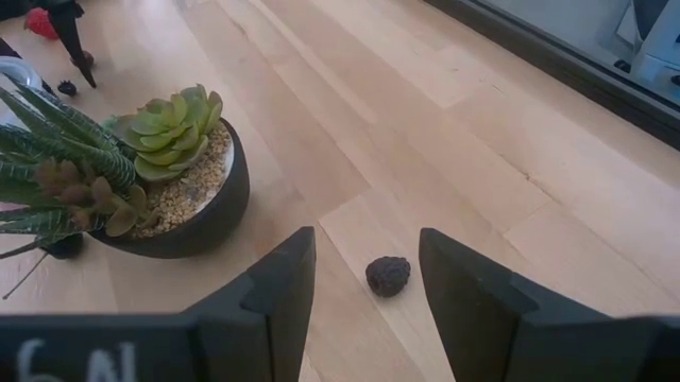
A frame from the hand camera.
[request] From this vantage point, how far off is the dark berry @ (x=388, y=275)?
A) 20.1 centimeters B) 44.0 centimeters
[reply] A
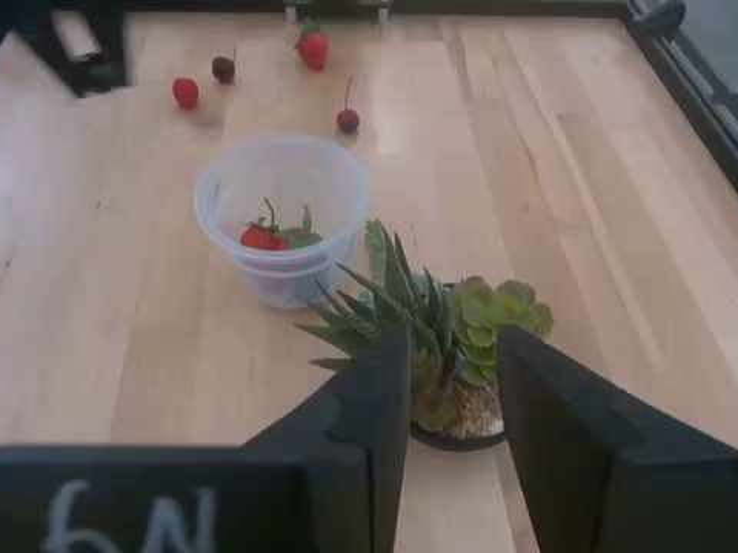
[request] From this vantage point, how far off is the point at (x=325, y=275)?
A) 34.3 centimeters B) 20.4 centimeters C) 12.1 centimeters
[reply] A
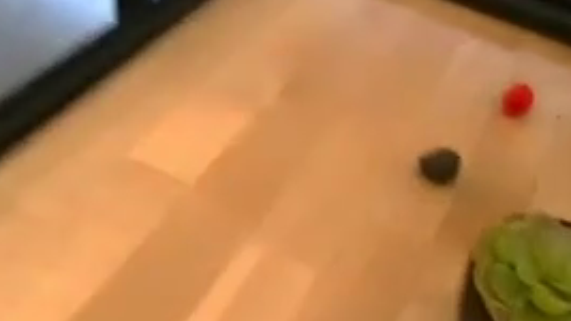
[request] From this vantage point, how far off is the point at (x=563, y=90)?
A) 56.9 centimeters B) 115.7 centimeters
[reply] A
